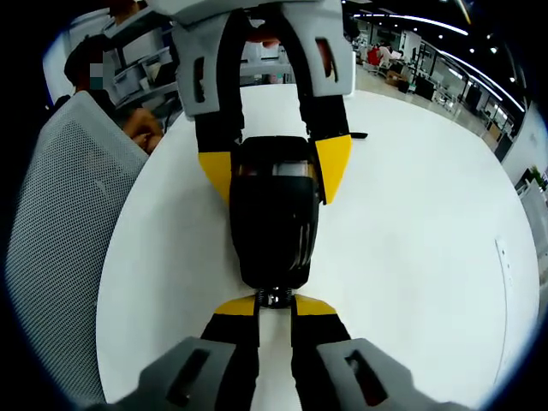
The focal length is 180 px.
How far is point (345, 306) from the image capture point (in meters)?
0.116

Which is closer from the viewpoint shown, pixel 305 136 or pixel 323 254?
pixel 323 254

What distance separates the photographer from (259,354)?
0.326ft

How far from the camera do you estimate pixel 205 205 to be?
0.568 feet

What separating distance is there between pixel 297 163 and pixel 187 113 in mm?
70

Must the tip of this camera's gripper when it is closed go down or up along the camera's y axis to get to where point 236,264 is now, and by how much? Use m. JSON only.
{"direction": "up", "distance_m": 0.020}

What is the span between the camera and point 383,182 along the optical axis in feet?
0.596

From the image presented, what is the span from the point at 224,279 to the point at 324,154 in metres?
0.115

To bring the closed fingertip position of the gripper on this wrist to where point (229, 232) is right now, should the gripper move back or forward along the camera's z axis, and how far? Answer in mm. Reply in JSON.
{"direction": "forward", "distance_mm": 30}

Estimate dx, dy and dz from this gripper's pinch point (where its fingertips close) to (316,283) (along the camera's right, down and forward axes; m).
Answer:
(0.027, -0.007, 0.003)

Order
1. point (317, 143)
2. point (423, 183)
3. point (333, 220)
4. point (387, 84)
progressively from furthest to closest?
point (387, 84)
point (423, 183)
point (333, 220)
point (317, 143)

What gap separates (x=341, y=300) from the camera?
0.393 ft

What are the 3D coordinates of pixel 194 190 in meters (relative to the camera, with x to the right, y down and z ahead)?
(-0.089, -0.023, 0.184)

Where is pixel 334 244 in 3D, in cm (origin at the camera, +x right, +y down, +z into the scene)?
(4.9, 2.8, 14.5)

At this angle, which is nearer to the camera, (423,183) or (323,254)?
(323,254)

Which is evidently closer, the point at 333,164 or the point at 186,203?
the point at 333,164

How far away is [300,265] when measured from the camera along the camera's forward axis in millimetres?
93

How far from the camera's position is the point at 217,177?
0.355 ft

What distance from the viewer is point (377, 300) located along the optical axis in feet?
0.380

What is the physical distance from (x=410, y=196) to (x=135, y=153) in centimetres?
40.1

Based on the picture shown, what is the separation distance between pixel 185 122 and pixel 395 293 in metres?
0.397

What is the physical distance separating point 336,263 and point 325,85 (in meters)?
0.125

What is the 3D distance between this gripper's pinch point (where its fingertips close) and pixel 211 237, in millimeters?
77

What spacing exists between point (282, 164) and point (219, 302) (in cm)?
11.0

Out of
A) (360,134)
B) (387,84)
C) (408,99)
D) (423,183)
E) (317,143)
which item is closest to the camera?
(317,143)

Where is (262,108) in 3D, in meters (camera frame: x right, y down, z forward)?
(-0.025, -0.185, 0.286)

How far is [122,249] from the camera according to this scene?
0.477 feet
